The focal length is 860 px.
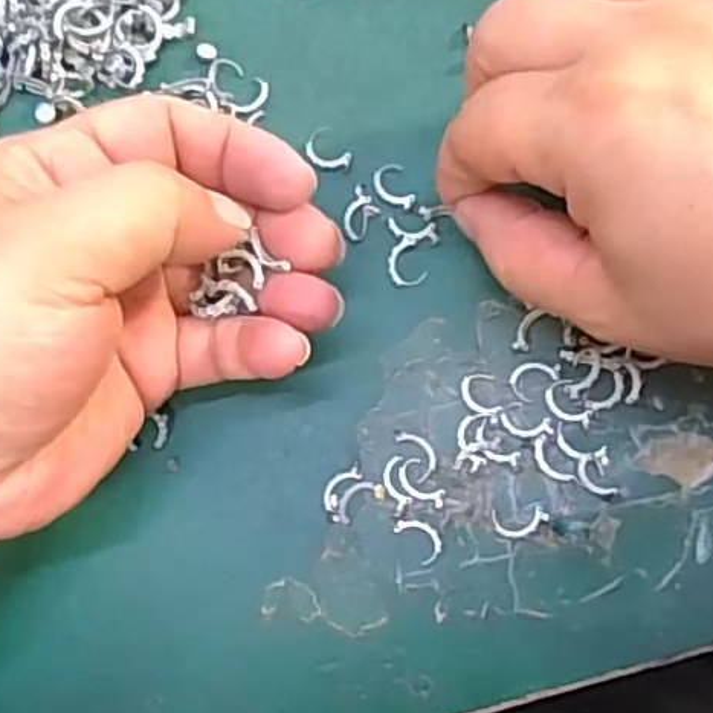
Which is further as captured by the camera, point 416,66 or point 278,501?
point 416,66

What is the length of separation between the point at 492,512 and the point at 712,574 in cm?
5.9

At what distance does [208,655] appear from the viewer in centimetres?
22.2

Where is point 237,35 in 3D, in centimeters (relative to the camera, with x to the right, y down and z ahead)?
(-3.5, -9.5, 26.0)

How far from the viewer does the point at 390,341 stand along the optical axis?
0.238 m

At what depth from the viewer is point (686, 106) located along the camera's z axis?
0.168m

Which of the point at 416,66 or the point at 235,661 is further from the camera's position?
the point at 416,66

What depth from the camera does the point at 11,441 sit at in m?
0.167

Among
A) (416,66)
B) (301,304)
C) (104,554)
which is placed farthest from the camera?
(416,66)

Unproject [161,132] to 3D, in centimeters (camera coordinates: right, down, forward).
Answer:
(-4.6, -5.2, 20.3)

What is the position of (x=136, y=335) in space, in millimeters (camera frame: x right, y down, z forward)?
(-54, -5, 210)

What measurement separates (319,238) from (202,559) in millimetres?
91

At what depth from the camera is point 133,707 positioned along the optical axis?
21.9 centimetres

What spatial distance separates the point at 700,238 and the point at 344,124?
11.8cm

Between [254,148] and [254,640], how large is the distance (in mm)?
125

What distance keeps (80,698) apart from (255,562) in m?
0.058

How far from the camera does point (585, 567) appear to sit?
22.5 centimetres

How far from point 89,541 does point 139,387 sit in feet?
0.164

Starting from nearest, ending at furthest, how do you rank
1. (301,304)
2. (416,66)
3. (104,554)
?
(301,304) → (104,554) → (416,66)

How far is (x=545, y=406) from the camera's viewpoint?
0.232 metres

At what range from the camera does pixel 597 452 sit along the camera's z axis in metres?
0.227

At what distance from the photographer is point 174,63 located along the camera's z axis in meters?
0.257

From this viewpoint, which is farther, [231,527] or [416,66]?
[416,66]
